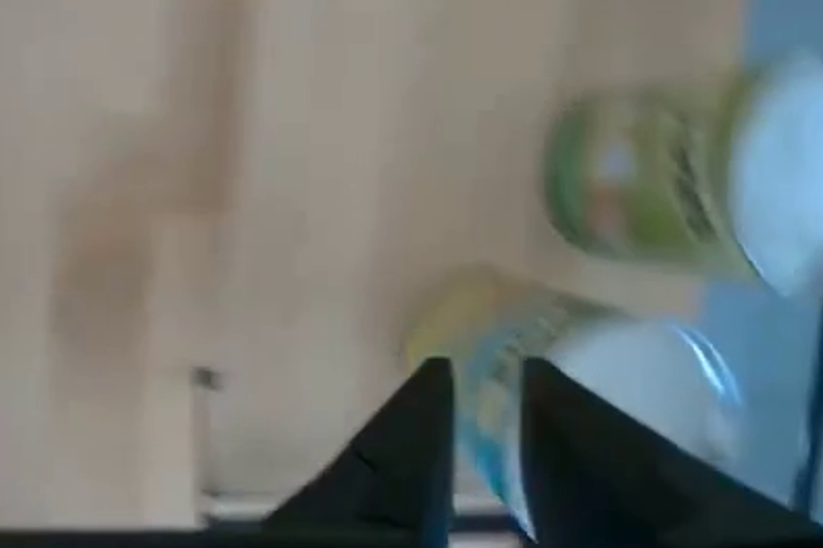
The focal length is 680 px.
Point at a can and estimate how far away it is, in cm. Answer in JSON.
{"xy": [740, 173], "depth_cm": 17.1}
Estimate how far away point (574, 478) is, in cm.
7.4
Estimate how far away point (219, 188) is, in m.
0.367
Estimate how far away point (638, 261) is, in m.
0.229
